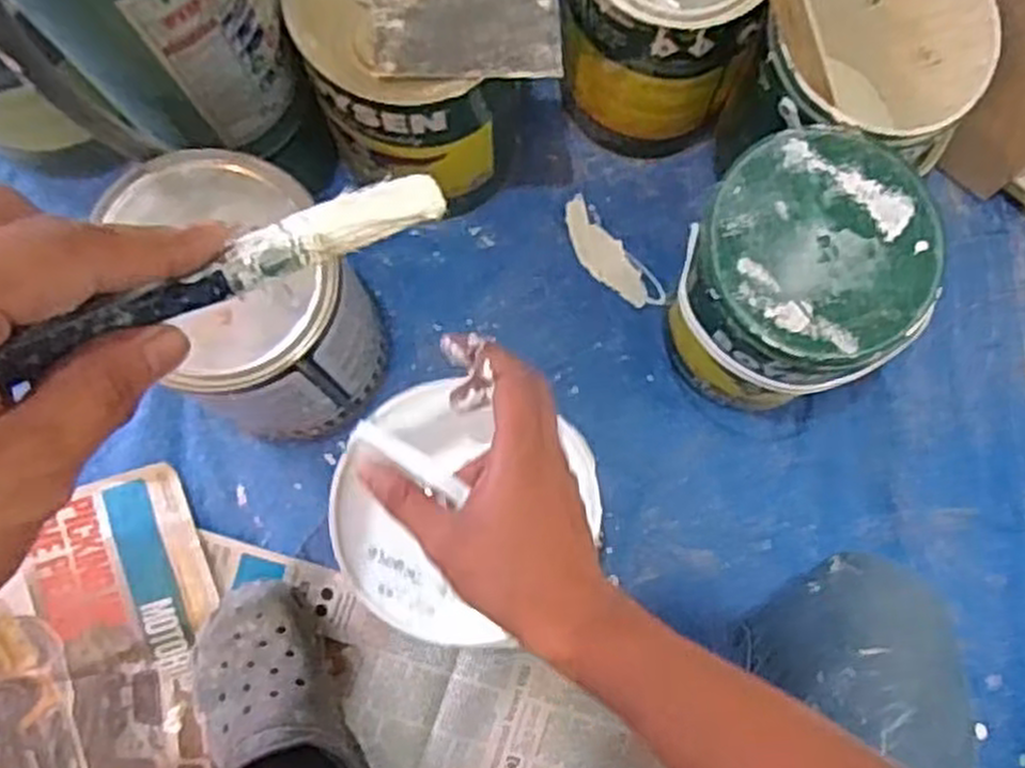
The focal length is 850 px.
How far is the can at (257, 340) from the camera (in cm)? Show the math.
Opposite edges: (185, 151), (313, 440)
True span ~ 24.3 cm
Apparent span = sqrt((313 - 185)**2 + (440 - 151)**2) = 316 px
Distance = focal length * true span / apparent span = 850 * 24.3 / 316 = 65.4 cm
